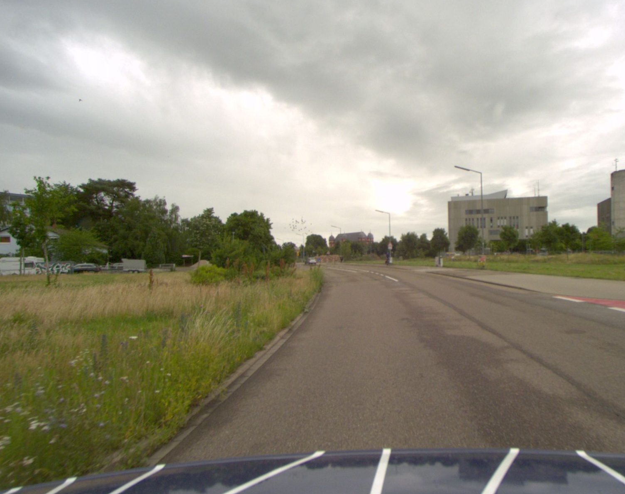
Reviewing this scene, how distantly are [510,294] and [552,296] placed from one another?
1621 millimetres

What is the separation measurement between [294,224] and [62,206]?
98.7ft

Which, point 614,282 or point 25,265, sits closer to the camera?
point 614,282

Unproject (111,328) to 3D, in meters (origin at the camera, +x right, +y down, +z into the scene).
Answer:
(-4.30, 1.84, 9.48)

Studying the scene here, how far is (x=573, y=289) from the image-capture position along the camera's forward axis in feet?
43.0

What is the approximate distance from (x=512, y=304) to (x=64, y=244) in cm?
6335

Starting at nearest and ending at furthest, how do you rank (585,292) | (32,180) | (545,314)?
1. (545,314)
2. (585,292)
3. (32,180)

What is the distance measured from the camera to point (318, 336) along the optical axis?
846 cm

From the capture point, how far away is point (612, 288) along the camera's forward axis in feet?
40.6

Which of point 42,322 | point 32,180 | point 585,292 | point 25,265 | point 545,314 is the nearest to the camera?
point 545,314

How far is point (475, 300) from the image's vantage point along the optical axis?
12.3 m

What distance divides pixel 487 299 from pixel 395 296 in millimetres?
3737

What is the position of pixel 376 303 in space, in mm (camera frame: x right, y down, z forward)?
(2408, 2040, 13347)

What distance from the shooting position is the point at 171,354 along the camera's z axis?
5.13 m

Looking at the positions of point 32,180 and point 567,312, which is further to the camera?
point 32,180

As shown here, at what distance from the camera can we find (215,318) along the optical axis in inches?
398

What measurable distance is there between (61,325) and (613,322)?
12.5 m

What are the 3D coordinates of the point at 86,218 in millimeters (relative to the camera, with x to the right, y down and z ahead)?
(-45343, -5724, 90445)

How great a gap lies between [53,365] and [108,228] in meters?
90.5

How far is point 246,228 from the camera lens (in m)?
66.7

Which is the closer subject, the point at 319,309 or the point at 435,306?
the point at 435,306

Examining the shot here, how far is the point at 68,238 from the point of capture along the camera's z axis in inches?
2350

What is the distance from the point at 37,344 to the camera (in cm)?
688
